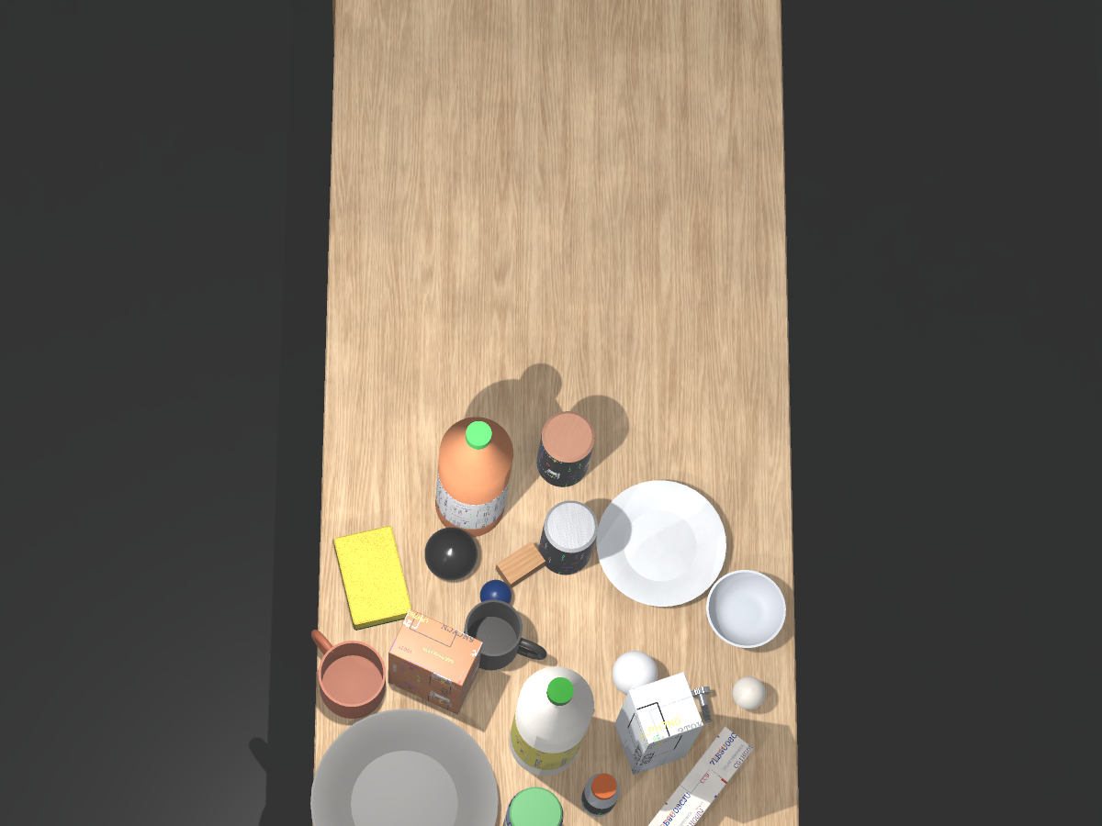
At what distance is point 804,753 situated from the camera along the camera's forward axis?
4.46 metres

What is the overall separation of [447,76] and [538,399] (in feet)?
1.52

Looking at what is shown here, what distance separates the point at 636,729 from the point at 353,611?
15.71 inches

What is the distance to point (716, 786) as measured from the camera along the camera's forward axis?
11.453 feet

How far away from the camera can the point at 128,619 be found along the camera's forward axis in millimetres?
4463

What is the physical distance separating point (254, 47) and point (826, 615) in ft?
4.38

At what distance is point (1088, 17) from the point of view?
4.87 metres

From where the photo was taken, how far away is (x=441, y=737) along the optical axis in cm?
351.2

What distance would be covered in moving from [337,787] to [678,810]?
1.366ft

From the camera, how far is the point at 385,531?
3.56 metres

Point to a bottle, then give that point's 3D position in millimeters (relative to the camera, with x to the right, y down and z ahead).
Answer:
[473,475], at (-91, 74, 3367)

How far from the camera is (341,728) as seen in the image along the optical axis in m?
3.52

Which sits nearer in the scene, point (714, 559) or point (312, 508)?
point (714, 559)

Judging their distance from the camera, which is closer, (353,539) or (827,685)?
(353,539)

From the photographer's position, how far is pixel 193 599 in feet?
14.69

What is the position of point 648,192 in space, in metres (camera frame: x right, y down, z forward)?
(0.128, -0.290, 3.754)

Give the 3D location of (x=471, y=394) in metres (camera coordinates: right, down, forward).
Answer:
(-0.102, -0.024, 3.658)

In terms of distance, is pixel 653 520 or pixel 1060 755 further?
pixel 1060 755
